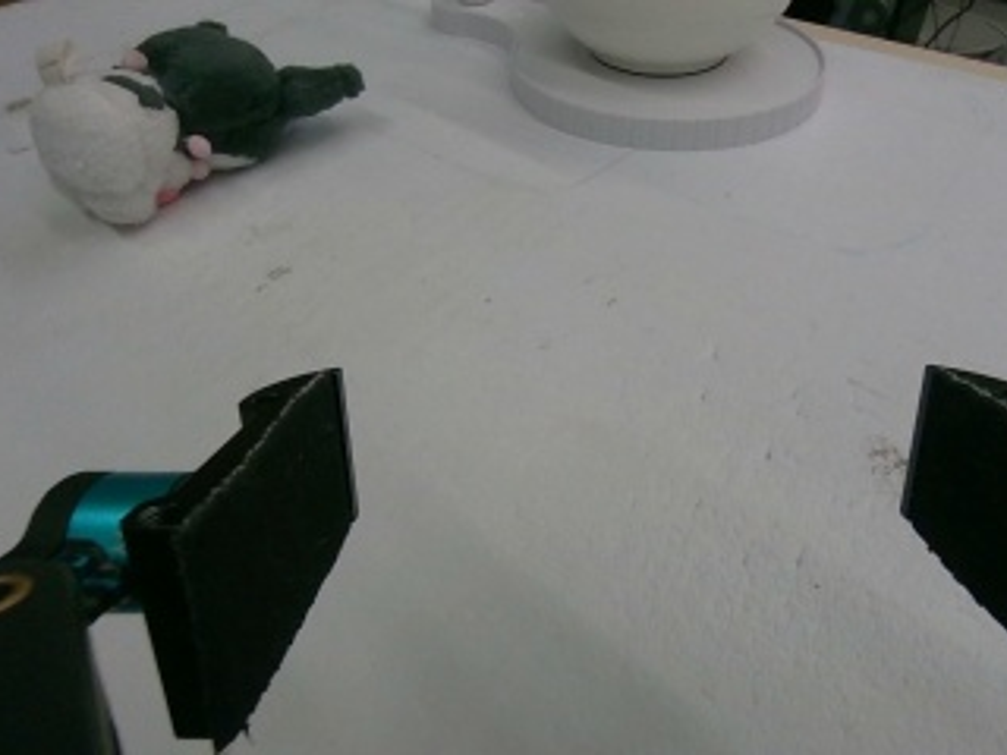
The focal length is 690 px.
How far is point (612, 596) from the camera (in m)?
0.16
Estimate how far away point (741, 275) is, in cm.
24.3
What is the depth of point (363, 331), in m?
0.23
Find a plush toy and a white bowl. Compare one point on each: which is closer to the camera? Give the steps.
Plush toy: pixel (155, 121), depth: about 26.4 cm
White bowl: pixel (656, 39), depth: about 31.9 cm
Depths: 26.4 < 31.9
Closer to the camera: plush toy
